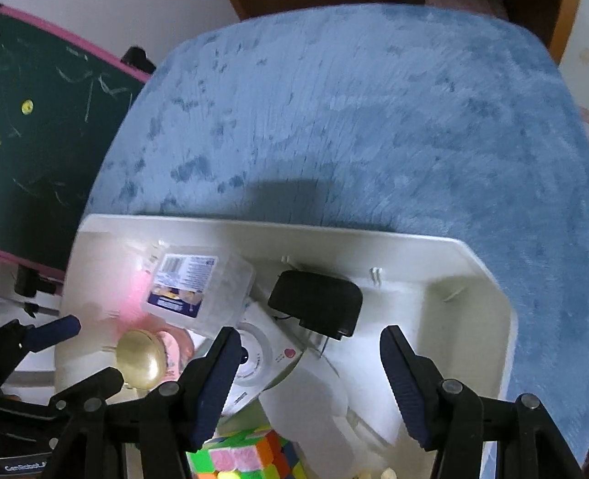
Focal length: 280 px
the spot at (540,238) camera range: 15.5 cm
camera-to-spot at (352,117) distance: 24.0 cm
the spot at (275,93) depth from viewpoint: 28.3 cm
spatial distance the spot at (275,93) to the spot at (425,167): 18.1 cm
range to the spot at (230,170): 26.4 cm
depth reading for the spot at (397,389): 8.5 cm
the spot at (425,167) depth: 20.3 cm
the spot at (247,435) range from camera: 15.6 cm
